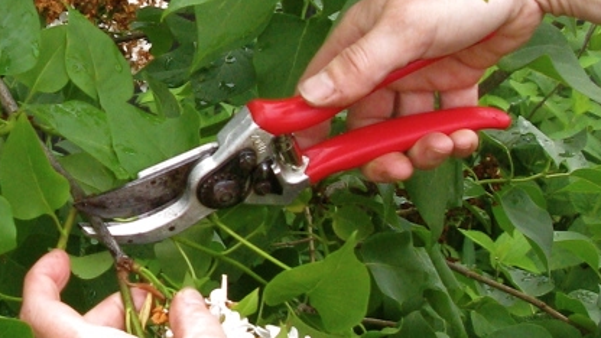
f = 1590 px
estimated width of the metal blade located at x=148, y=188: 0.019 meters
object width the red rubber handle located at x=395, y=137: 0.017 meters
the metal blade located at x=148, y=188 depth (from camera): 0.771 meters
